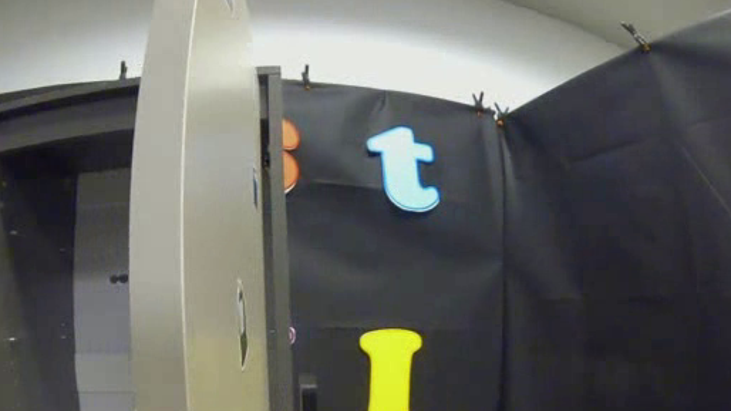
How far is pixel (147, 394) from where the picture was taken?
Answer:
~0.100 meters
Which is closer to where the photo was taken from, pixel (546, 410) or pixel (468, 204)?
Answer:
Pixel (546, 410)
Depth of pixel (673, 290) from the viewer?
Answer:
~0.603 meters
Check if pixel (329, 369) is closer to camera than pixel (53, 223).
Answer:
No
How far into the scene is pixel (56, 225), counting from the camera?
Answer:
~0.567 meters
Any idea how far pixel (546, 410) is from pixel (468, 204)?
Answer:
~0.529 meters
